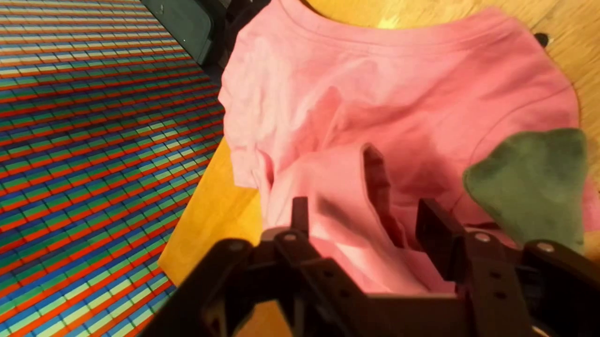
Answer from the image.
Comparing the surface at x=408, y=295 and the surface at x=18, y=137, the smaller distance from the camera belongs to the surface at x=408, y=295.
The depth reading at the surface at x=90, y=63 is 1.04m.
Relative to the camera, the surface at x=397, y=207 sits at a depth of 0.24m.
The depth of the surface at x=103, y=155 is 0.87m.
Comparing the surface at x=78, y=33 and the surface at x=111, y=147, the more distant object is the surface at x=78, y=33.
